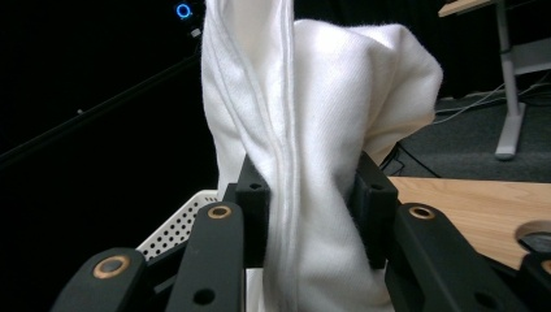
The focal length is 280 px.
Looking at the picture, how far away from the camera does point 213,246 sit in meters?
0.060

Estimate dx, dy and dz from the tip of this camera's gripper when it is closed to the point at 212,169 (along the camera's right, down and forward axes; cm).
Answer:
(-31.2, 5.5, 126.9)

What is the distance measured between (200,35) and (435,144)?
1.431 meters

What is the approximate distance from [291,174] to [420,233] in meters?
0.035

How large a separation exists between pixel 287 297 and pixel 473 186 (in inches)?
15.50

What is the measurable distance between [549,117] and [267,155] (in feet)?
6.364

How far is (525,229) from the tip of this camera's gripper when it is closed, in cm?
32.0

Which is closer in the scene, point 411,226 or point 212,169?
point 411,226

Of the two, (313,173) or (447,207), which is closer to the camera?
(313,173)

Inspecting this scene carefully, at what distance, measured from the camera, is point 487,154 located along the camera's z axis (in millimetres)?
1407

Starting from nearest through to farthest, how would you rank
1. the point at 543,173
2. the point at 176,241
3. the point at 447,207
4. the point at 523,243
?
the point at 523,243
the point at 447,207
the point at 176,241
the point at 543,173

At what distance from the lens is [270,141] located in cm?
8.4

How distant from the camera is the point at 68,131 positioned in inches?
38.33

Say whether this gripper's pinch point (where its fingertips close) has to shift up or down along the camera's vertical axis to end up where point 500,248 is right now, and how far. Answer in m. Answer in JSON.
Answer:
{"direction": "down", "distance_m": 0.087}

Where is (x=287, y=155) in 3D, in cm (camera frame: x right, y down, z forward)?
(0.4, 0.0, 8.1)

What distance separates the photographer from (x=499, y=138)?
1.408 m

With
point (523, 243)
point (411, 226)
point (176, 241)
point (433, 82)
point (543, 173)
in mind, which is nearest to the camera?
point (411, 226)

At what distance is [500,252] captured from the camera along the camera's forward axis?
0.285 m

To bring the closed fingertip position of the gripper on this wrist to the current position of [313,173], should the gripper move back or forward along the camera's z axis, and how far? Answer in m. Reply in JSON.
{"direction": "back", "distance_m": 0.032}

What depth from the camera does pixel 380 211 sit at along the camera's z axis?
77 millimetres

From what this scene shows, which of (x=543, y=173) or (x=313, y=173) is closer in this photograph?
(x=313, y=173)

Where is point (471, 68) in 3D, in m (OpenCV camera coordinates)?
(1.220, -0.549, 1.735)

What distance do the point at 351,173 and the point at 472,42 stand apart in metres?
2.056

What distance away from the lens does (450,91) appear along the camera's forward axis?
1887 mm

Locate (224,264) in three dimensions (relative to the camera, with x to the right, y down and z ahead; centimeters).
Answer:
(-1.0, 2.1, 5.5)

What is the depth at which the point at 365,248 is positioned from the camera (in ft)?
0.262
